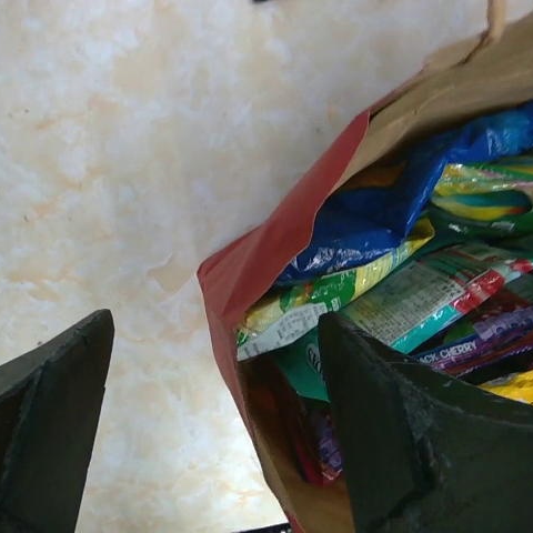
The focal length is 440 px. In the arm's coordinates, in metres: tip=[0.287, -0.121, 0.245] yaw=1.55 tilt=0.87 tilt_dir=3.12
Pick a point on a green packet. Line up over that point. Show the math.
Green packet: at (288, 313)
Where the gripper would land: (222, 289)
Error right in the image: about 0.039 m
Error up in the image: about -0.008 m
Image right, in the arm's axes = (cos(yaw), sin(yaw)) = (cos(1.55), sin(1.55)) = (0.021, 1.000)
Image up, in the arm's axes = (-sin(yaw), cos(yaw)) = (-1.000, 0.021)
Move = error right * image right + error up * image up = 0.039 * (0.021, 1.000) + (-0.008) * (-1.000, 0.021) = (0.009, 0.039) m
Target = tip + move = (0.287, -0.121) + (0.009, 0.039) = (0.296, -0.082) m
Distance to move = sqrt(0.009^2 + 0.039^2) = 0.040 m
Lined up before moving (within 0.02 m)? 0.040 >= 0.02, so no
